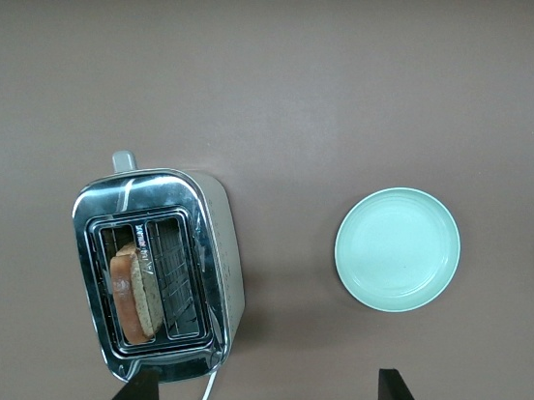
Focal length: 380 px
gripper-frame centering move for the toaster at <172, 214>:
122 mm left; 63 mm up
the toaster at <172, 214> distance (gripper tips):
287 mm
